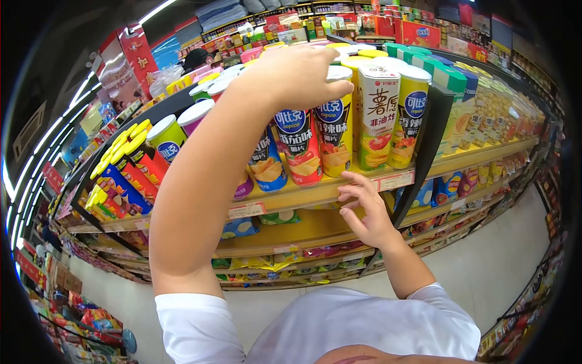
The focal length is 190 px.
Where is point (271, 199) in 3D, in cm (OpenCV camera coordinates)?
(-3.8, 3.4, 39.7)

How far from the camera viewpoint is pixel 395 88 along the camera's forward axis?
0.213 m

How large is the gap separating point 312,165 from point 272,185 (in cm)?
9.8

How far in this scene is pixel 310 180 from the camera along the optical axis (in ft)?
1.209

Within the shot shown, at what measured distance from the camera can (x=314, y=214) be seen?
2.114 feet

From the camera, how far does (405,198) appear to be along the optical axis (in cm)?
43.3

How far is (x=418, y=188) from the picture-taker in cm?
38.6

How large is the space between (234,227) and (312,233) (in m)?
0.270

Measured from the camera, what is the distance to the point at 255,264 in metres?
0.783

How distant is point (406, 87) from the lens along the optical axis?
0.752ft

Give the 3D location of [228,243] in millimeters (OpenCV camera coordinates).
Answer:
(-227, 221, 639)

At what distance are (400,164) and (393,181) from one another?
42 millimetres

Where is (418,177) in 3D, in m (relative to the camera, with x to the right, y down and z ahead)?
(0.297, -0.014, 0.357)

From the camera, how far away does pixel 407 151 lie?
318 mm

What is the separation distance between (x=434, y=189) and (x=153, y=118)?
3.311 ft

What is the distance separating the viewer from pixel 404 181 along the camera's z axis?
367 millimetres
